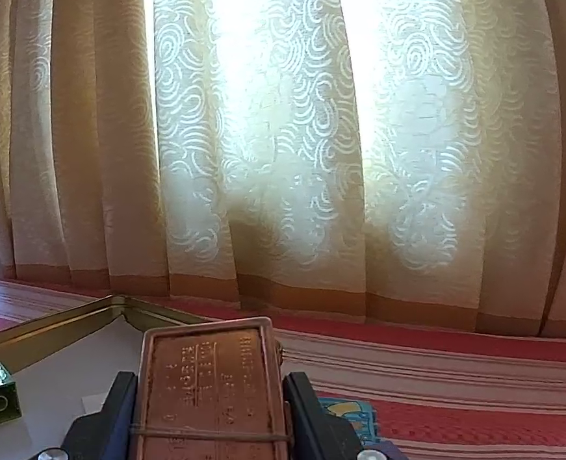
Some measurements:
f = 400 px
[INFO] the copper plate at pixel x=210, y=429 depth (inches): 3.6
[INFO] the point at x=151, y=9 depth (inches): 17.6
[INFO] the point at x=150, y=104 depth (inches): 18.2
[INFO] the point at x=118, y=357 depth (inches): 12.8
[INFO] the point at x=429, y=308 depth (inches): 18.5
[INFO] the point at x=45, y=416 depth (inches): 9.0
